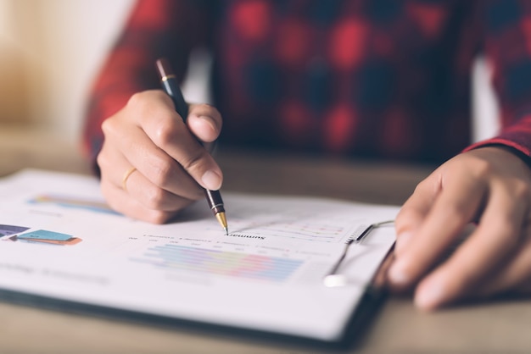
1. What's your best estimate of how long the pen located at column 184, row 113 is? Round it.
Around 14 cm long.
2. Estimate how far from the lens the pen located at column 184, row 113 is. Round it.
It's about 63 cm away.
